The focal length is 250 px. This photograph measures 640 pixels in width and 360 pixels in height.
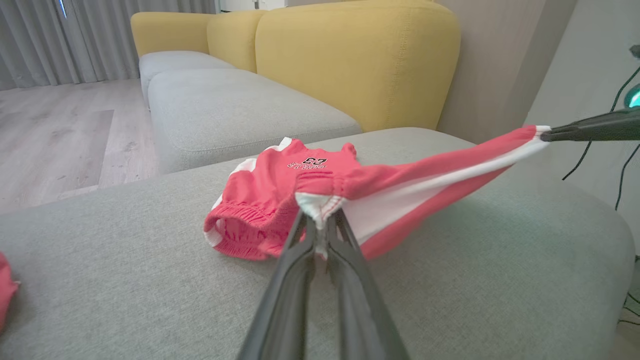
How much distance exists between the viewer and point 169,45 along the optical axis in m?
2.165

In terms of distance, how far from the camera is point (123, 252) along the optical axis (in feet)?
0.748

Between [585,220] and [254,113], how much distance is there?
72.9 centimetres

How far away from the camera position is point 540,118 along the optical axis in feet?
2.847

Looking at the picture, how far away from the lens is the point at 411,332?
0.645 ft

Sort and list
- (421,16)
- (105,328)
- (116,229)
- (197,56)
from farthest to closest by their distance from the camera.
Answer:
1. (197,56)
2. (421,16)
3. (116,229)
4. (105,328)

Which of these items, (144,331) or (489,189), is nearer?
(144,331)

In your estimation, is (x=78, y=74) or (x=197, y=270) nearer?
(x=197, y=270)

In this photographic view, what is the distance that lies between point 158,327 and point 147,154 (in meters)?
1.318

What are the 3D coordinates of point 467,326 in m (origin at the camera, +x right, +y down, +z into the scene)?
(0.127, 0.117, 0.207)

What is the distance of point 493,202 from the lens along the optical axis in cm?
35.9

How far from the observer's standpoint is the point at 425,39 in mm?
683

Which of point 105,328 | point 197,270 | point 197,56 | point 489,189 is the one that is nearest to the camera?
point 105,328

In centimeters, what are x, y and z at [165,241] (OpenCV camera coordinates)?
(-15.5, 5.1, 24.2)

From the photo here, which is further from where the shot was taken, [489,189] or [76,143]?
[76,143]

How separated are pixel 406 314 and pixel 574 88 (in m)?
1.015

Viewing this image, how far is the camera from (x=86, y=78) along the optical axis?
253.0cm

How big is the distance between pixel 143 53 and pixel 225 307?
2.803 meters

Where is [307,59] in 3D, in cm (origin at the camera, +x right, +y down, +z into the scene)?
(-5.3, -55.7, 102.8)

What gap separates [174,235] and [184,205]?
0.173 feet

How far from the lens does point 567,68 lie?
0.767 metres

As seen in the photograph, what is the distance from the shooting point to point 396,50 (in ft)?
2.258

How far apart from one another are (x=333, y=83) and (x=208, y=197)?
758 mm
